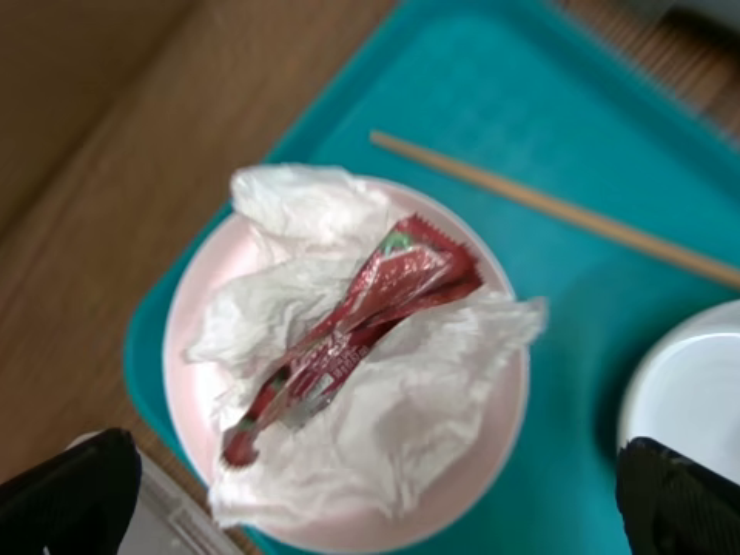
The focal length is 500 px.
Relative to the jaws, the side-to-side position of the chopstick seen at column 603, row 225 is 11.0cm to the right.
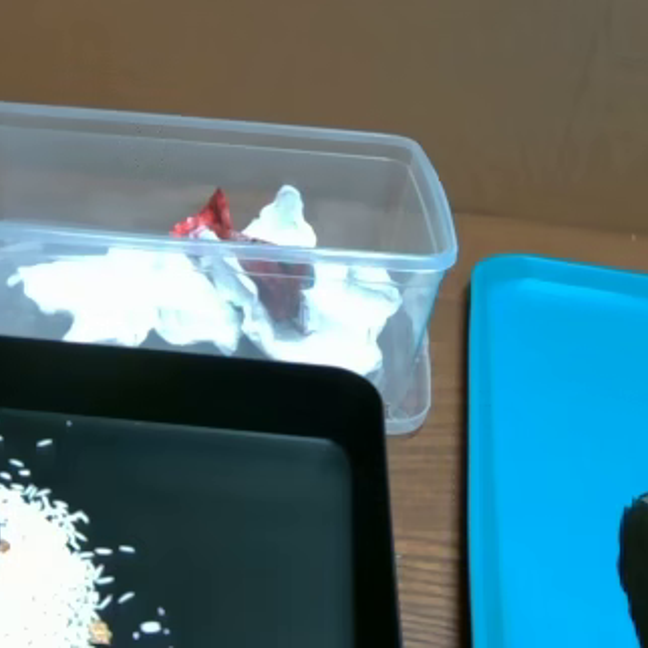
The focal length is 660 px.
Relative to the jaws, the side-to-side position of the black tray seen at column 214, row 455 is 4.8cm to the left.
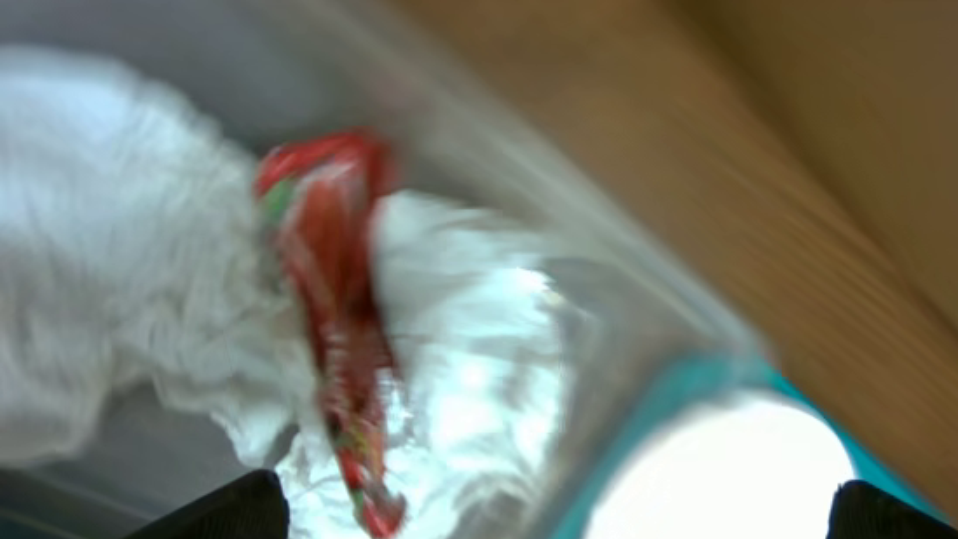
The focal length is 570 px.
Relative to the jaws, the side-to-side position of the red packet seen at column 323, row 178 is 7.6cm to the left.
